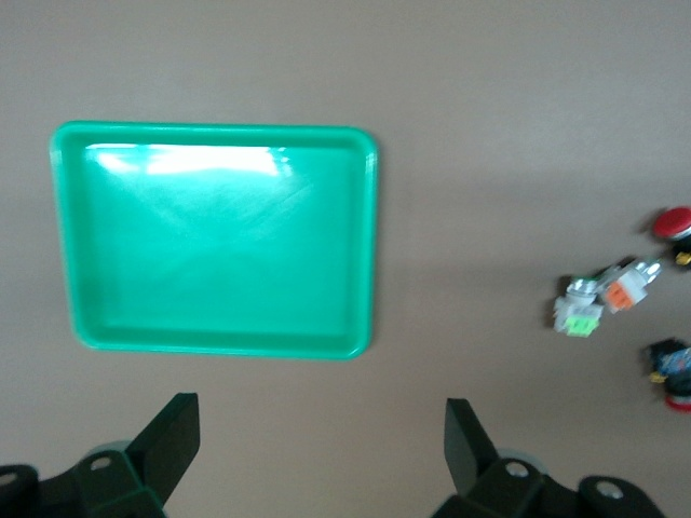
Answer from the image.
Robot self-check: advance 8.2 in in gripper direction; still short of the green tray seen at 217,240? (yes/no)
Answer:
yes
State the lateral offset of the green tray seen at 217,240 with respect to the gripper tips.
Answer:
13.8 cm to the left
